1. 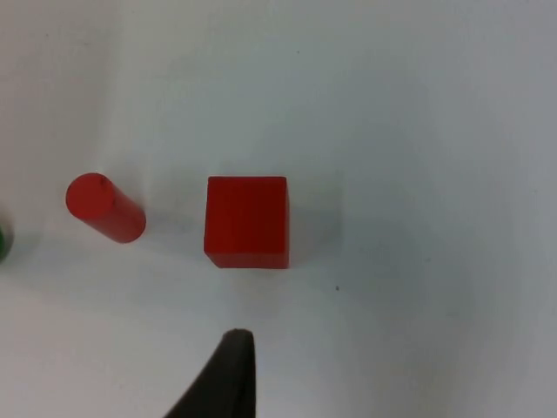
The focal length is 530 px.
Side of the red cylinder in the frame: left.
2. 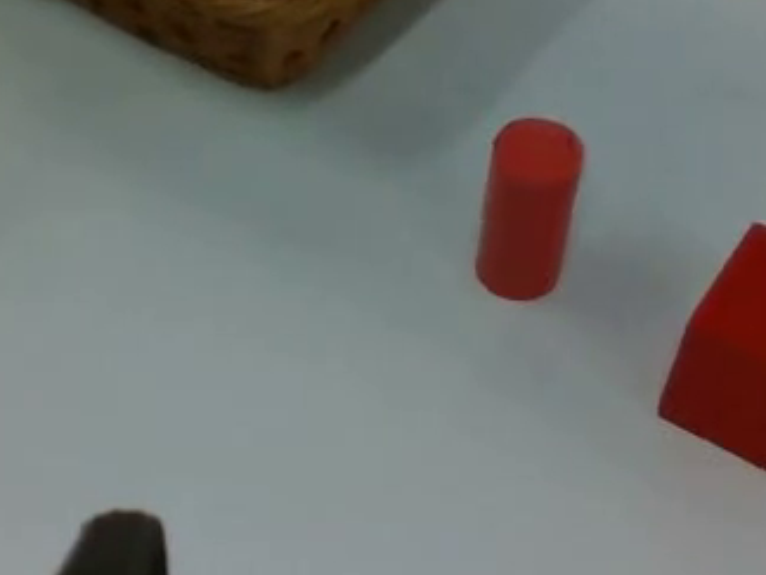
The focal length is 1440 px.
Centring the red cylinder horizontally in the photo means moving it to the left.
